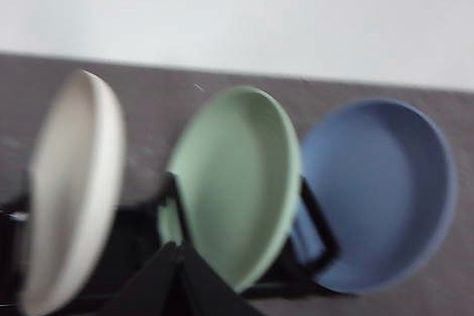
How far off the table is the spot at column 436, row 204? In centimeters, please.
It's 15.3 cm up.
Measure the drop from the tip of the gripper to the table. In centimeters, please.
The drop is 29.7 cm.
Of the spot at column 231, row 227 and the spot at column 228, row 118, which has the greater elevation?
It's the spot at column 228, row 118.
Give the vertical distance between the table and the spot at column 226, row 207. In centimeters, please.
It's 8.8 cm up.
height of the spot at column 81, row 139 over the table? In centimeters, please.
Its height is 13.5 cm.
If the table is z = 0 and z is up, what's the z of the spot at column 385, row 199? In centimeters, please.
It's 11.2 cm up.
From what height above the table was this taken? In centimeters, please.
The camera is at 40.5 cm.
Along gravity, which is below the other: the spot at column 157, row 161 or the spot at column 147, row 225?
The spot at column 157, row 161 is lower.
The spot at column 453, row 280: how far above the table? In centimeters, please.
Its height is 0.0 cm.
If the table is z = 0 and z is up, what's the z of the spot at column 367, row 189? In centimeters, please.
Its height is 10.2 cm.
